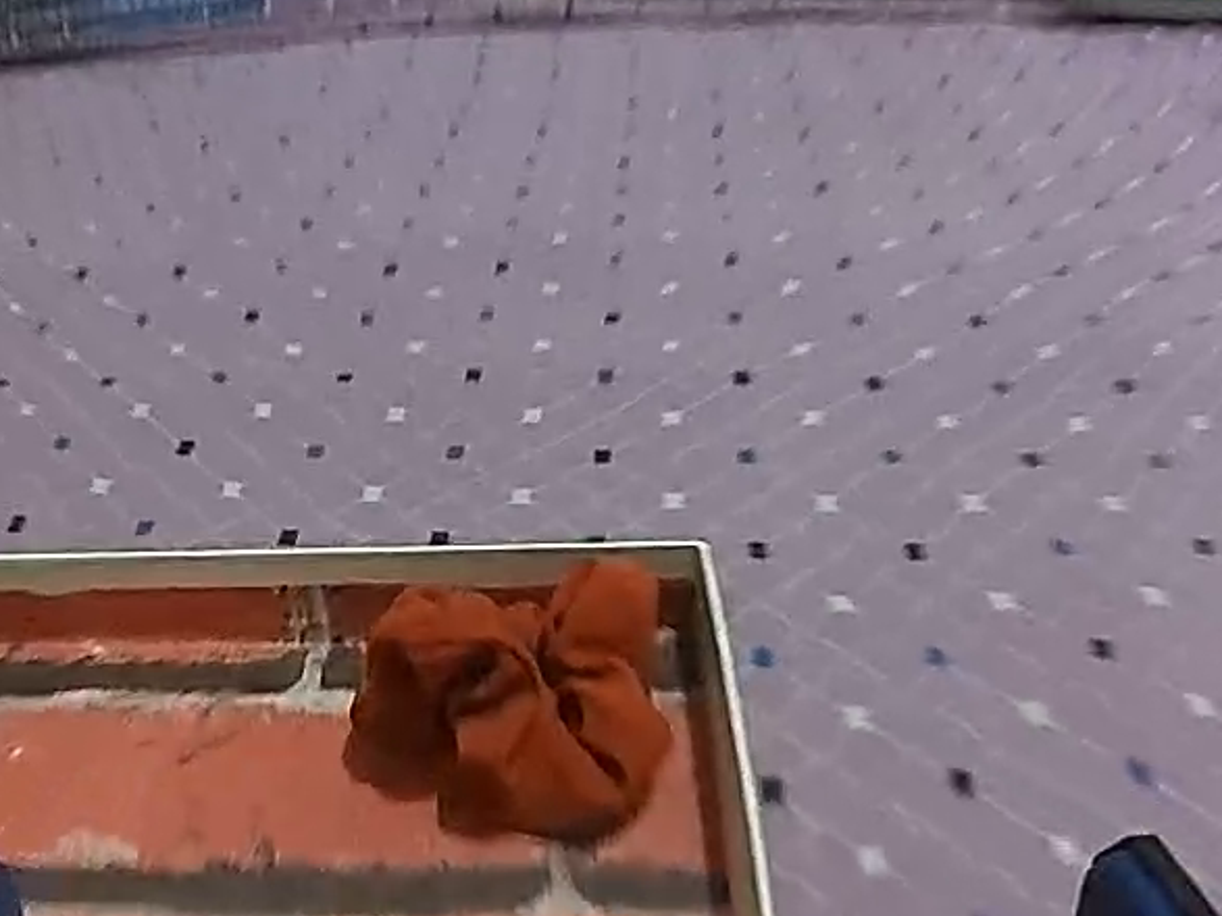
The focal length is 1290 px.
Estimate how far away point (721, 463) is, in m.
0.463
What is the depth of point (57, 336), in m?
0.573
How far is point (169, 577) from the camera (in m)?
0.386
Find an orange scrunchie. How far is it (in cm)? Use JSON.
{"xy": [519, 715], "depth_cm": 31.7}
